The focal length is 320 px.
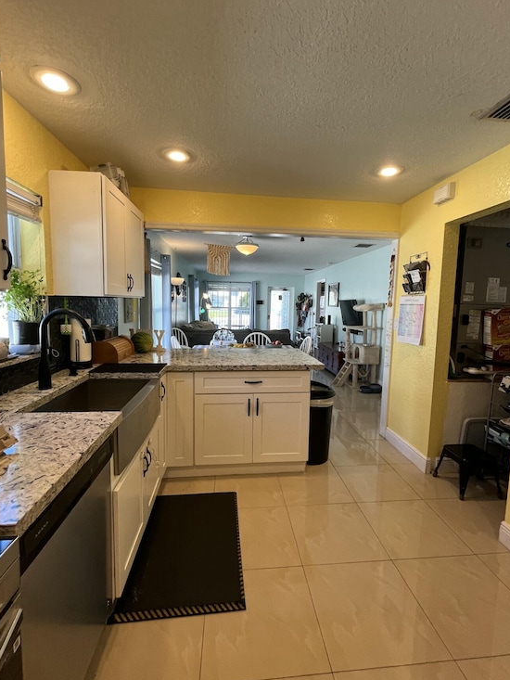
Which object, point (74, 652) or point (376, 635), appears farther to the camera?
point (376, 635)

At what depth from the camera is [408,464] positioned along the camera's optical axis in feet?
9.48

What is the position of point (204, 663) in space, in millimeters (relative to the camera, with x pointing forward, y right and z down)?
(1298, -197, 1270)

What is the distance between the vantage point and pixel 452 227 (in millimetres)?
2542

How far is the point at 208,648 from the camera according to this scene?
4.44 feet

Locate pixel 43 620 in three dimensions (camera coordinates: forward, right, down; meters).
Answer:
(0.88, -0.56, 0.74)

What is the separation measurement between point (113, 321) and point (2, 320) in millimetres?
1236

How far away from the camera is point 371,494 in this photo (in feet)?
7.94

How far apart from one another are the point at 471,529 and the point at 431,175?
8.18 ft

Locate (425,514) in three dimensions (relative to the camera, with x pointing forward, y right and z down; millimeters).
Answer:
(2206, 1162, 1185)

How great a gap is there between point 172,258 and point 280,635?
594 cm

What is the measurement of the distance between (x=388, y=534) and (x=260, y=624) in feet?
3.22

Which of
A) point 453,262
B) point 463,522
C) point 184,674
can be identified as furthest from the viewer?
point 453,262

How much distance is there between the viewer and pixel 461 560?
1.81m

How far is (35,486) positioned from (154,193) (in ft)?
8.68

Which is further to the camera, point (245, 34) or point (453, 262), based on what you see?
point (453, 262)

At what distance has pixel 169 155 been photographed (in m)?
2.21

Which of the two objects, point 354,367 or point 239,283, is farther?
point 239,283

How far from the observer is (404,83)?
4.66ft

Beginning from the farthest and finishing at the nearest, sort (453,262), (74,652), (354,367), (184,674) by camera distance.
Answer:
(354,367) > (453,262) > (184,674) > (74,652)

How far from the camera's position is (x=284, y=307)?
11.3 m

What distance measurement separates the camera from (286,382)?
2.58m

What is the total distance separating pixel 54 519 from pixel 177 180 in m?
2.53
